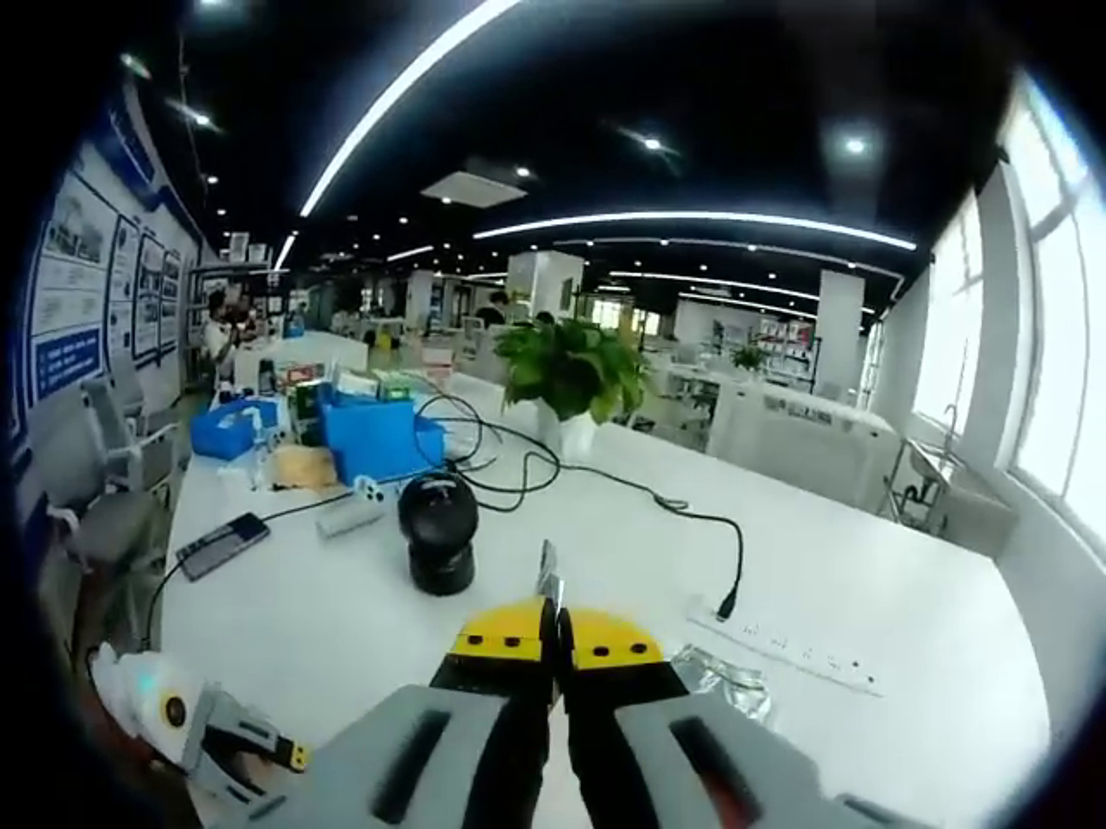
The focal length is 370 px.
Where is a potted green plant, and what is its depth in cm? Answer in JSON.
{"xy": [571, 367], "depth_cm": 74.1}
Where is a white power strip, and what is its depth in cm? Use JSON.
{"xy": [823, 664], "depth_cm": 28.5}
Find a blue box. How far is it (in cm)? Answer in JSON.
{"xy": [370, 436], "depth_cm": 55.3}
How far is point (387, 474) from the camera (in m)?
0.60
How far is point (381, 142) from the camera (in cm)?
237.9
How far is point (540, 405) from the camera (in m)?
0.88
